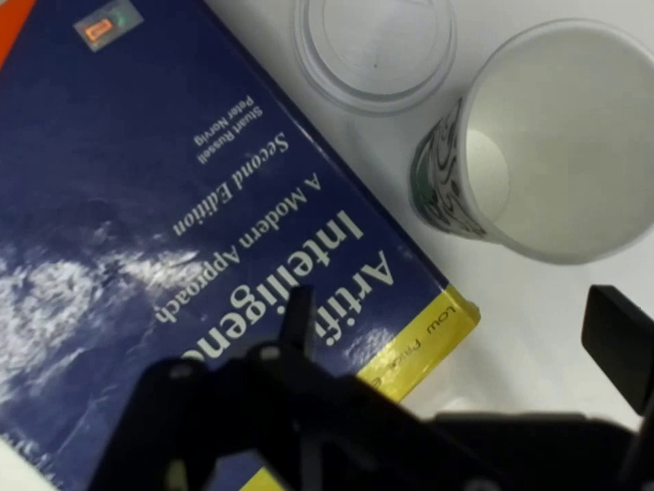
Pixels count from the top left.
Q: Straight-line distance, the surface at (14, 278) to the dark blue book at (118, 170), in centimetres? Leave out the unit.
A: 5.7
